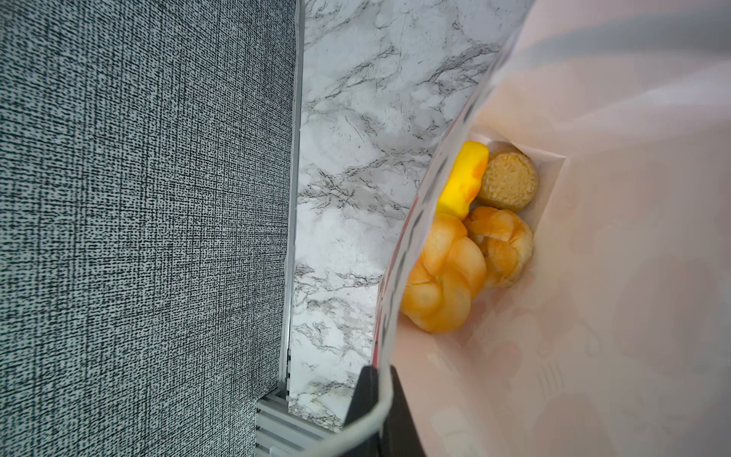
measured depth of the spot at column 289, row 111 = 48 cm
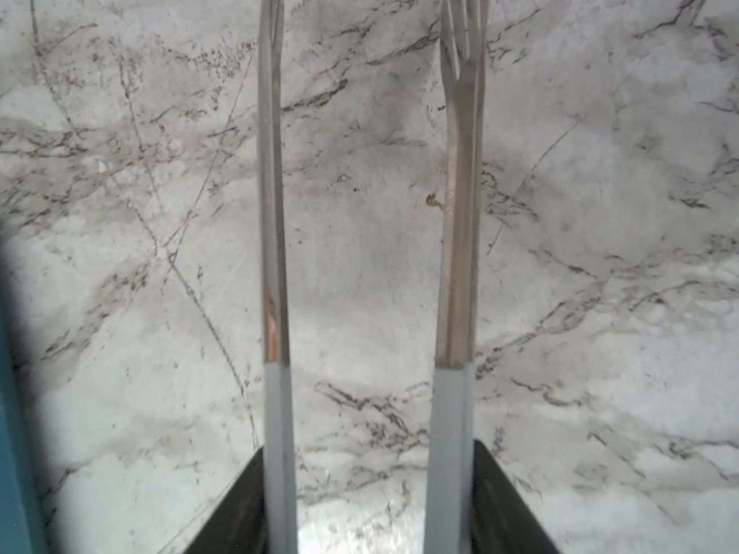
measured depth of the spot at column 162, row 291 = 16 cm
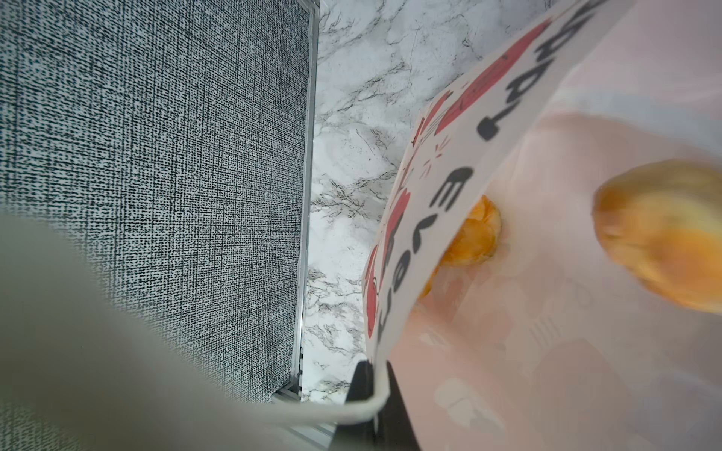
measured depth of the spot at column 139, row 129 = 28 cm
